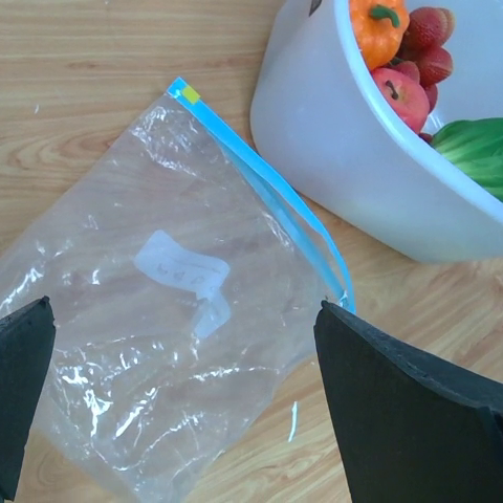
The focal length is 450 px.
### Reading the photo left to right like a line of English text, do you come to the red apple before or after the photo's centre?
after

### If the robot shifts sideways to the camera's right, does it go toward or away from the bag at (155, 304)?
away from

